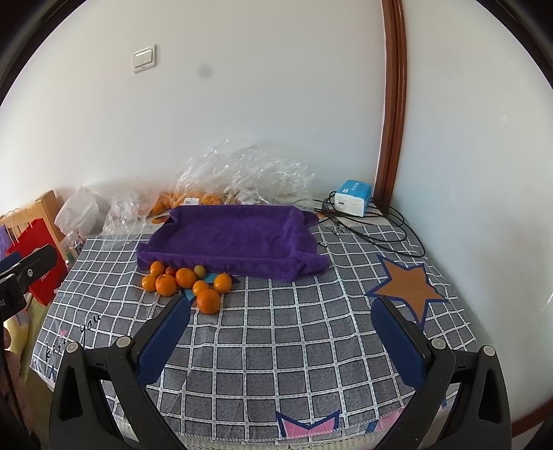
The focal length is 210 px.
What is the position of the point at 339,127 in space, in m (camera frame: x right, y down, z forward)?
(0.190, -0.346, 0.604)

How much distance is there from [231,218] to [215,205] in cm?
6.0

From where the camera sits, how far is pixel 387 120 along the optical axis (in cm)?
56.5

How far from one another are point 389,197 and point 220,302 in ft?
2.150

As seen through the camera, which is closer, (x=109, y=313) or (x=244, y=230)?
(x=109, y=313)

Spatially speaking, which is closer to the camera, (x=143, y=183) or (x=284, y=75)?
(x=284, y=75)

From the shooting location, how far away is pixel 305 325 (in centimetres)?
30.9

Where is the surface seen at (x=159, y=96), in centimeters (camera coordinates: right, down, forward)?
(-38.2, -43.7, 48.4)

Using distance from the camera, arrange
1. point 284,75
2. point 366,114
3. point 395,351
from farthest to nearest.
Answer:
1. point 366,114
2. point 284,75
3. point 395,351

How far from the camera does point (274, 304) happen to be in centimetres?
34.5

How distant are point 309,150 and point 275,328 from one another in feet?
1.777

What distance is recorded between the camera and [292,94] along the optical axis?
53.8 cm

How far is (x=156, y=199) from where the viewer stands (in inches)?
22.11

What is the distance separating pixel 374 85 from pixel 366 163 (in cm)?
28.6

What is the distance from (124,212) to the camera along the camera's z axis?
0.503m

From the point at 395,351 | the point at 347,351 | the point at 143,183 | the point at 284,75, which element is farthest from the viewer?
the point at 143,183

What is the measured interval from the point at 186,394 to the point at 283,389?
0.133 m

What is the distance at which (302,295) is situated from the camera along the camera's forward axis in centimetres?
35.9

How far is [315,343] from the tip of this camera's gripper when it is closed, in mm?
198

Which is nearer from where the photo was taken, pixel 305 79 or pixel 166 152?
pixel 305 79

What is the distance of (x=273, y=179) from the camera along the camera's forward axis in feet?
2.001

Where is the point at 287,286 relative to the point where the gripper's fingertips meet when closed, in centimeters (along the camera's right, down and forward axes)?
(1.1, 5.5, 24.6)

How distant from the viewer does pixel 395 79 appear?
469mm

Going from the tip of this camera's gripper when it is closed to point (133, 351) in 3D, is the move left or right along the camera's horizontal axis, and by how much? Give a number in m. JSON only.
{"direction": "left", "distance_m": 0.058}

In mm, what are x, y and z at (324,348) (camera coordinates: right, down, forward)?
(63, 162, 273)

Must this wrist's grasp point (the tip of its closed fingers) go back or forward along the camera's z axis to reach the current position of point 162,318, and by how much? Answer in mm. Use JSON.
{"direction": "back", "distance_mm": 48}

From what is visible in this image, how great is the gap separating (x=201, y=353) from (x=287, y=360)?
0.407 feet
